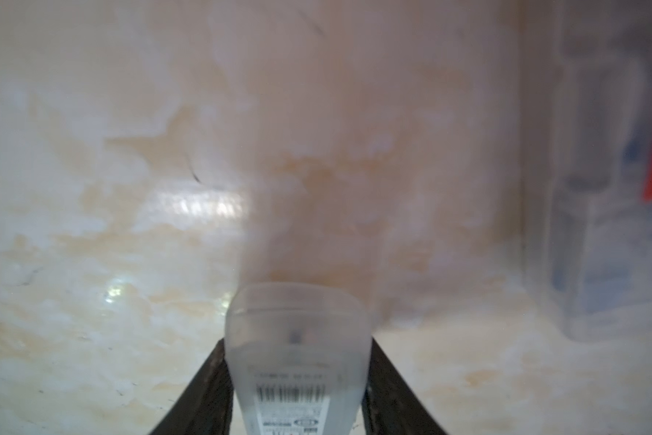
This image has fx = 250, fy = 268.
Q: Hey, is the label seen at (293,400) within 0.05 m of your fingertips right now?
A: yes
